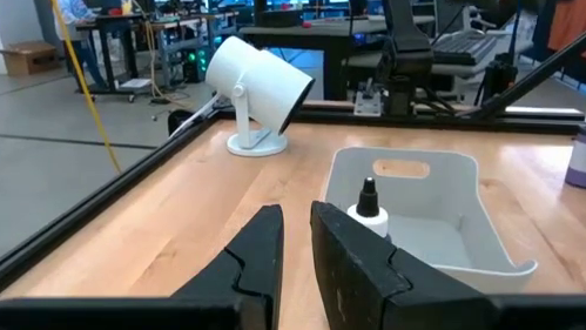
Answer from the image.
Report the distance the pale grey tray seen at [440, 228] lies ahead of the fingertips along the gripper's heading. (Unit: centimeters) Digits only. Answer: 25.7
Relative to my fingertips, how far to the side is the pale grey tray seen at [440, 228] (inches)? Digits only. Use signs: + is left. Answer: -7.3
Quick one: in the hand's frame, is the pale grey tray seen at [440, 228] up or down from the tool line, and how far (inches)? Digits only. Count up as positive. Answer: -6.6
